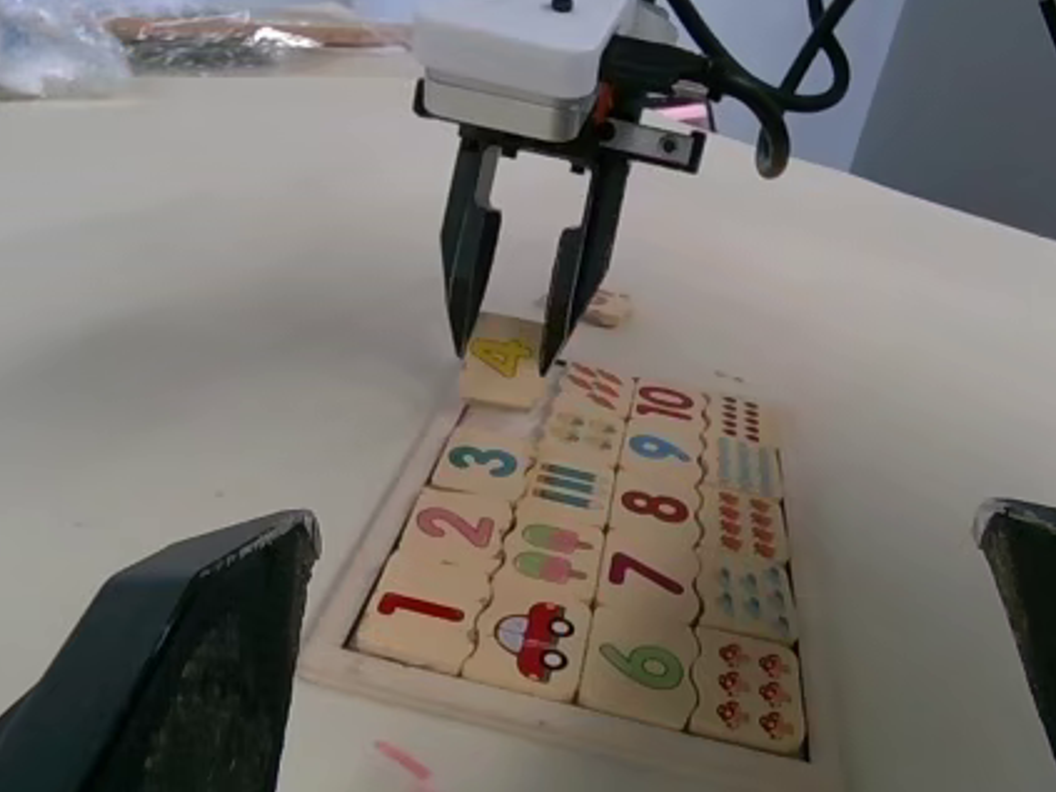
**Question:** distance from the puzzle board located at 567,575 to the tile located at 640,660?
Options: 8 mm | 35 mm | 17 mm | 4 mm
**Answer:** 35 mm

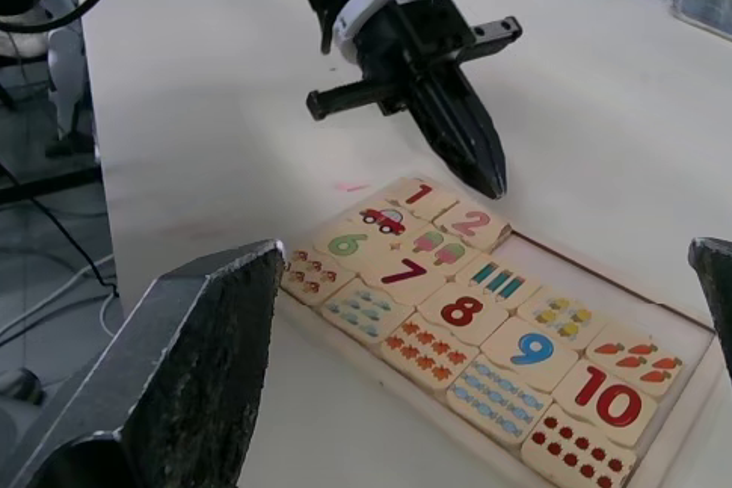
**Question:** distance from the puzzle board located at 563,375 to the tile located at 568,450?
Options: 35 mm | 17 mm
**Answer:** 35 mm

